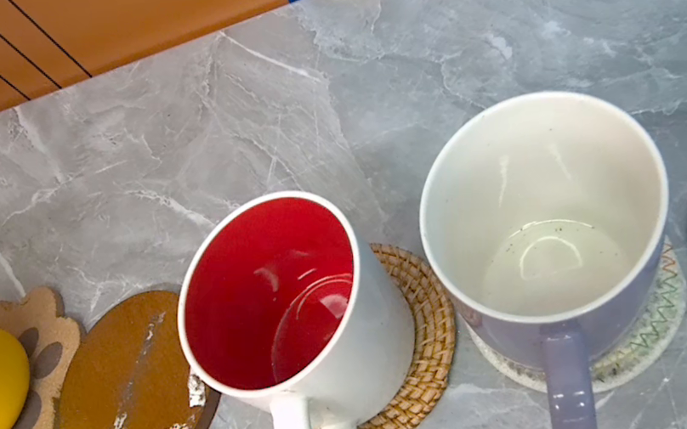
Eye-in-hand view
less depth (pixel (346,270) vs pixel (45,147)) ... pixel (346,270)
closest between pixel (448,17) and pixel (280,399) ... pixel (280,399)
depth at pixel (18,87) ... 22.7 inches
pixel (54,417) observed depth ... 14.3 inches
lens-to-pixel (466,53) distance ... 14.5 inches
